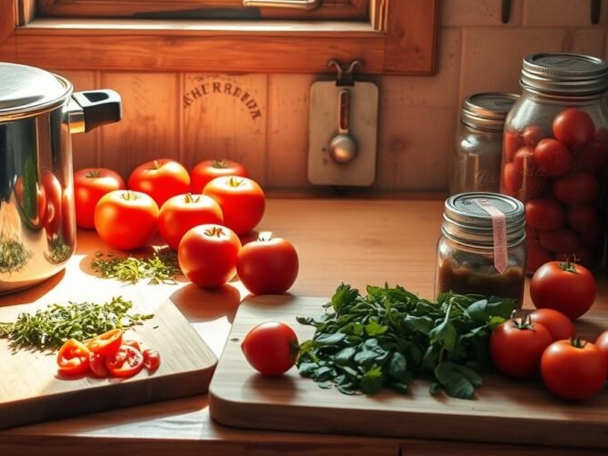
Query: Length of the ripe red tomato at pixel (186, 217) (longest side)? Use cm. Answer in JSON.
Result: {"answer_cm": 7}
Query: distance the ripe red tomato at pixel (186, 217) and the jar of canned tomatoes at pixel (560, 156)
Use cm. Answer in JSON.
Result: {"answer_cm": 42}
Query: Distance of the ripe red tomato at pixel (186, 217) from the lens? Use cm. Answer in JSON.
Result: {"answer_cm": 211}
